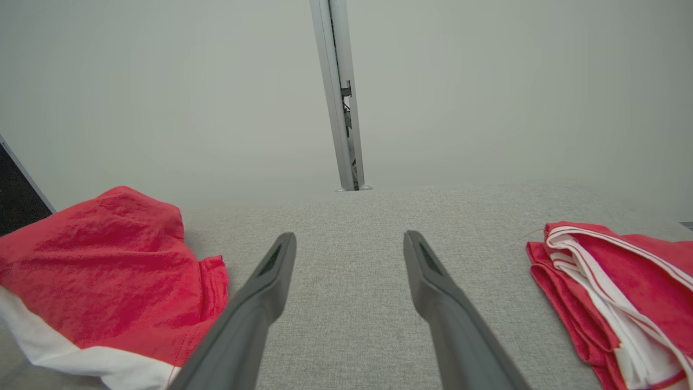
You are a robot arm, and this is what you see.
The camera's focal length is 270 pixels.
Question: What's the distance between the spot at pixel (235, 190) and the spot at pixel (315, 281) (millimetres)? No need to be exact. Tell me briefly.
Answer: It's about 604 mm.

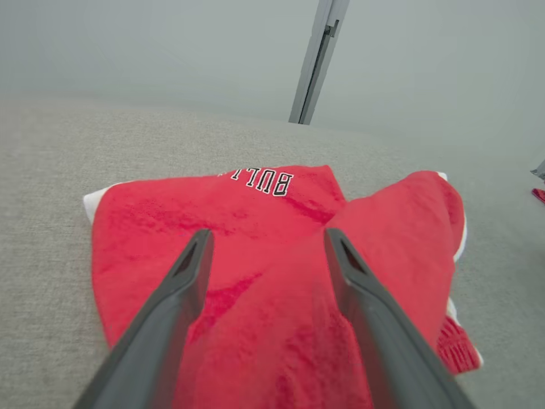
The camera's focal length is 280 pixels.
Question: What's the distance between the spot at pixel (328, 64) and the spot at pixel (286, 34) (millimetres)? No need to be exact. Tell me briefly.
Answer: It's about 132 mm.

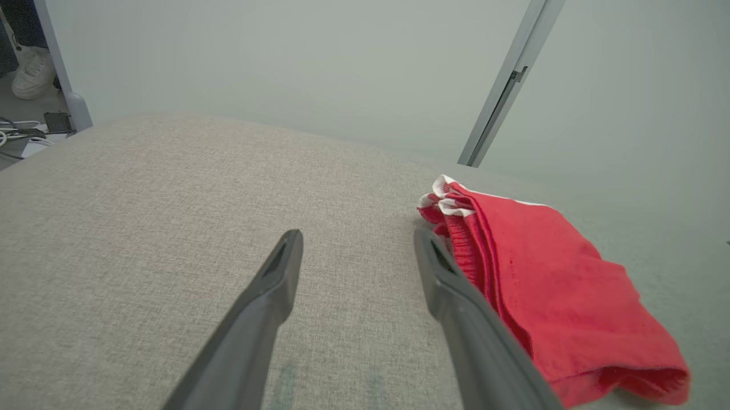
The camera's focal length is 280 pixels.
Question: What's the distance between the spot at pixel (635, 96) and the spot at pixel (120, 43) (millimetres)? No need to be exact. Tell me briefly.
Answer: It's about 1167 mm.

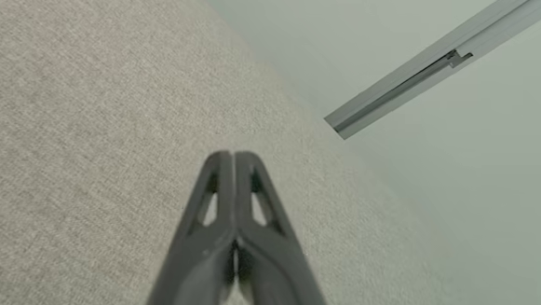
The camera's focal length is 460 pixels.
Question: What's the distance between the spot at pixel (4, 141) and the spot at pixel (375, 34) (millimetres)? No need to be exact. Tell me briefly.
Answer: It's about 630 mm.

